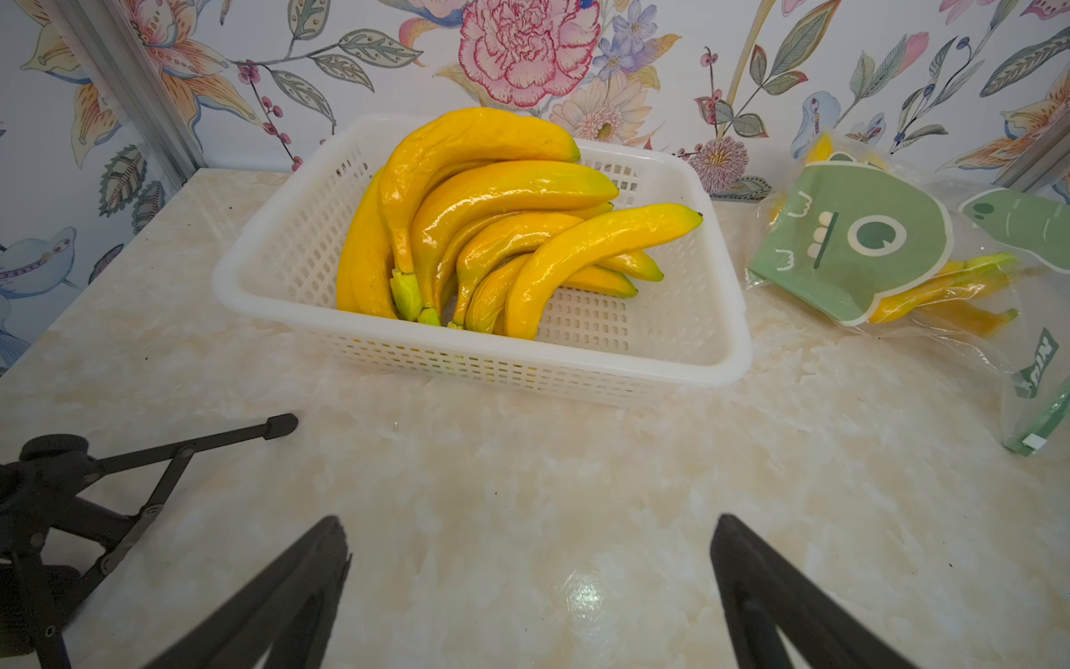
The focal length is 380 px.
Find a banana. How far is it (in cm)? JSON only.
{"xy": [648, 226], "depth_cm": 29.7}
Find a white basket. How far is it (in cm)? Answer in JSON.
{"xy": [644, 338], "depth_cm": 35.4}
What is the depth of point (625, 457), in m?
0.295
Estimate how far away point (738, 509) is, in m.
0.278
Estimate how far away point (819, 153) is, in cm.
41.4
